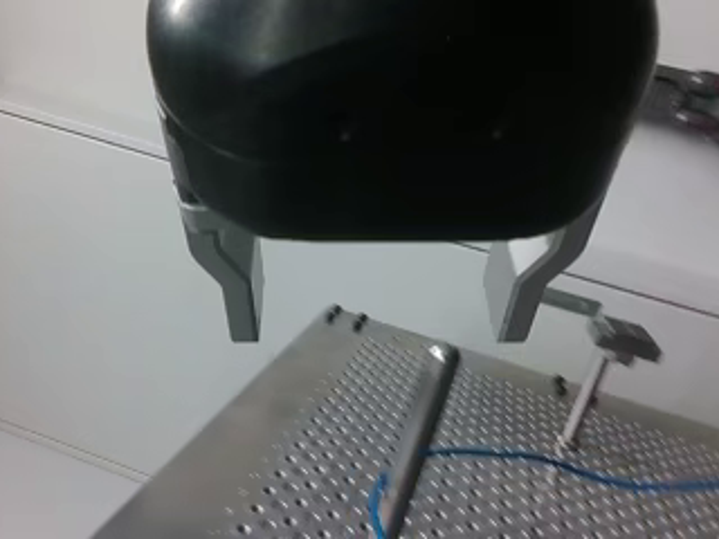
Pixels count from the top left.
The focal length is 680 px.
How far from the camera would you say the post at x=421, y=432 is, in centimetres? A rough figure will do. 24
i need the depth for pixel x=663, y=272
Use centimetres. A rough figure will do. 127
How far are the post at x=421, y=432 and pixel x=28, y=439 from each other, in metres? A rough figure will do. 1.45
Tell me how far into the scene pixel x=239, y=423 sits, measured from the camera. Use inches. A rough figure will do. 18
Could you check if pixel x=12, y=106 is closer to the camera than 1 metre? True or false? false
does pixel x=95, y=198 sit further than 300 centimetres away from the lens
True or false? false
